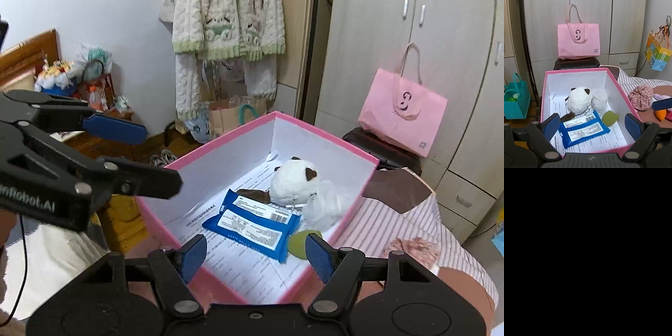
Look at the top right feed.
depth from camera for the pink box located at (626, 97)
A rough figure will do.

33 cm

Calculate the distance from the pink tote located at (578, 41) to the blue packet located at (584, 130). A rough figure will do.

77 cm

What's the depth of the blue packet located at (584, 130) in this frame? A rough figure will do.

34 cm

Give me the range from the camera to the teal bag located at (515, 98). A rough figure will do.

95 cm

